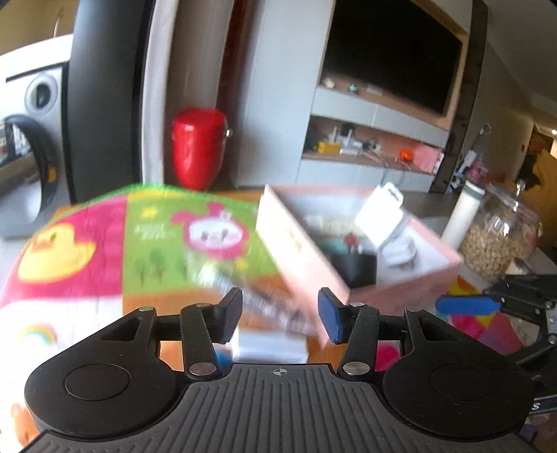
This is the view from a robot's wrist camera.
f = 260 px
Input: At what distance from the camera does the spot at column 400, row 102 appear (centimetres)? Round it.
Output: Looks like 202 cm.
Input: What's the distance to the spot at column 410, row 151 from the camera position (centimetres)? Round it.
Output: Approximately 248 cm.
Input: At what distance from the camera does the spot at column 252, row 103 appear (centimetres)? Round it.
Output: 151 cm.
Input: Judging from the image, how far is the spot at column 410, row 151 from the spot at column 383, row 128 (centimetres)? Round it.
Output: Looks like 73 cm.
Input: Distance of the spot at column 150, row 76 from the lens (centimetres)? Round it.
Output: The spot at column 150, row 76 sits about 82 cm away.
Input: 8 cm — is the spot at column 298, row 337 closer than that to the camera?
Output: No.
